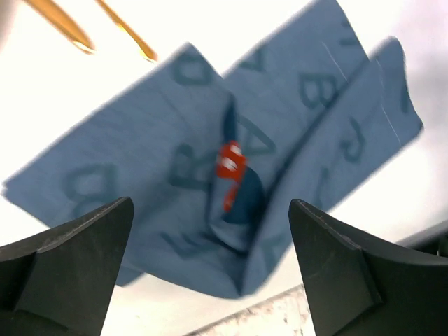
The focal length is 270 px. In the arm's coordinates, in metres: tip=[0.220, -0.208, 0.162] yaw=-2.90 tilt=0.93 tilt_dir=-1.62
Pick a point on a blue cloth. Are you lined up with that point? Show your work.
Blue cloth: at (318, 115)
Going straight down, the gripper lands at: (166, 188)
Offset right in the image ≈ 0.190 m
Offset up in the image ≈ 0.089 m
Image right, in the arm's axes = (cos(yaw), sin(yaw)) = (cos(-2.90), sin(-2.90)) = (-0.971, -0.239)
Image up, in the arm's axes = (-sin(yaw), cos(yaw)) = (0.239, -0.971)
Move = offset right × image right + offset up × image up = 0.190 × (-0.971, -0.239) + 0.089 × (0.239, -0.971) = (-0.163, -0.132) m
Goal = tip + move = (0.220, -0.208) + (-0.163, -0.132) = (0.057, -0.340) m
Distance to move = √((-0.163)² + (-0.132)²) = 0.210 m
Lined up (within 0.02 m)? 0.210 ≥ 0.02, so no
